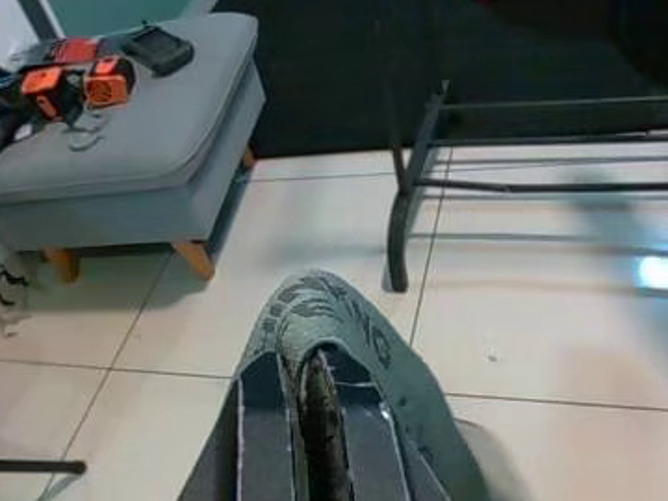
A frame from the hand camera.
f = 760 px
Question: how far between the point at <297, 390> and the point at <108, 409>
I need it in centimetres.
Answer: ~120.2 cm

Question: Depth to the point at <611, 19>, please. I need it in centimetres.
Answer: ~96.9 cm

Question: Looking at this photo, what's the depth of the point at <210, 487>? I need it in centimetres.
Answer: ~7.6 cm

